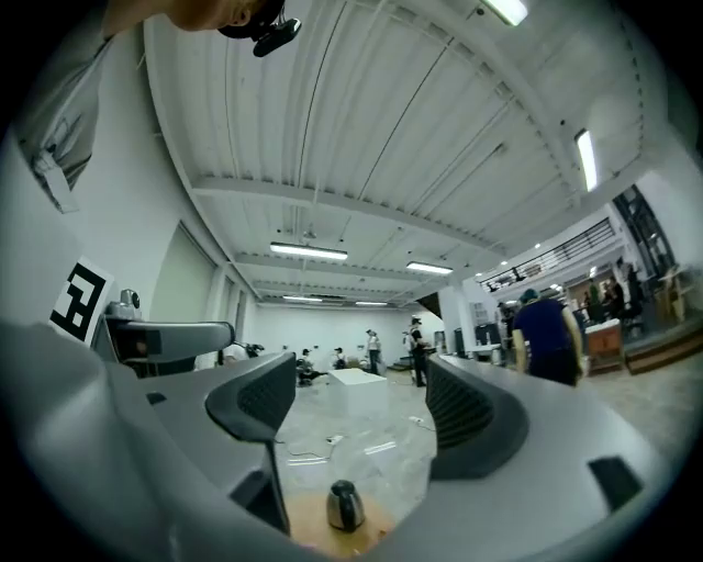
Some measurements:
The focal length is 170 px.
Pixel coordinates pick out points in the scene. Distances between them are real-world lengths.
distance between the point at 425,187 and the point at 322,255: 1662 millimetres
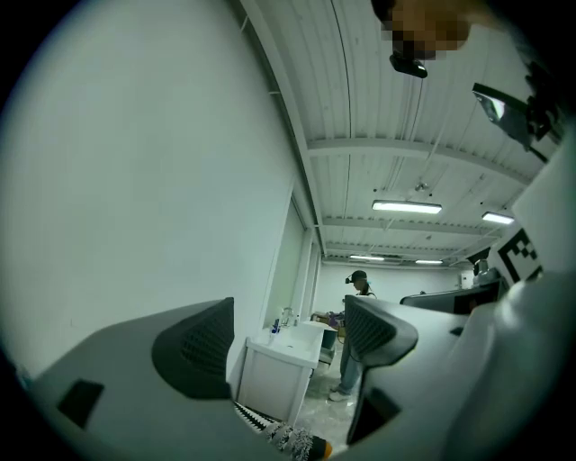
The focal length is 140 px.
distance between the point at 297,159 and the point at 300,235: 1420 millimetres
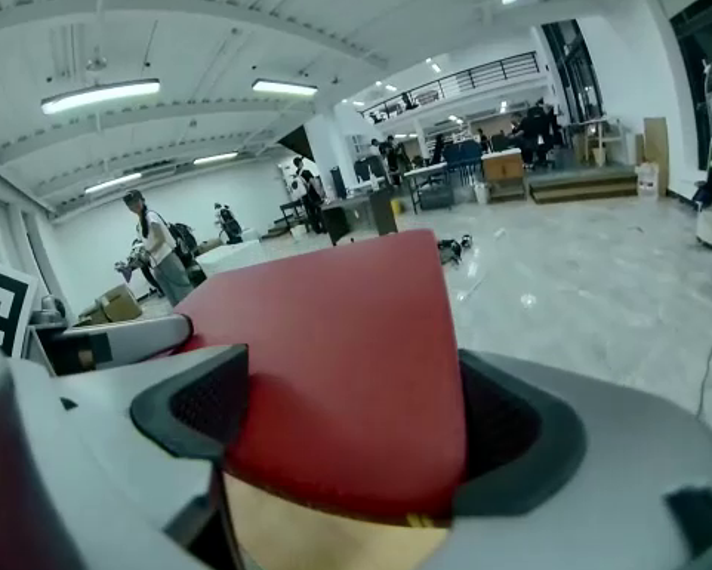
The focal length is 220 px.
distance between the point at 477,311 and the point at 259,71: 3697 millimetres
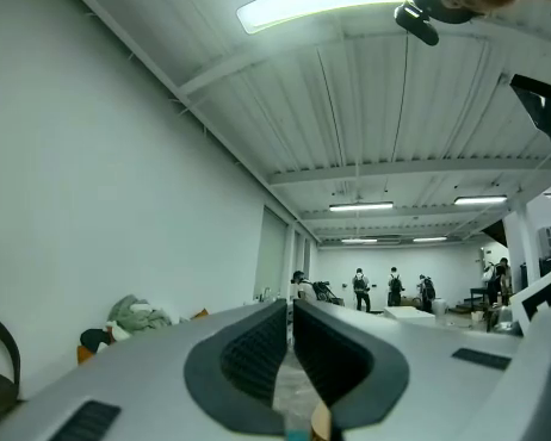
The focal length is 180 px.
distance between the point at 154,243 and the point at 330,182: 2669 millimetres
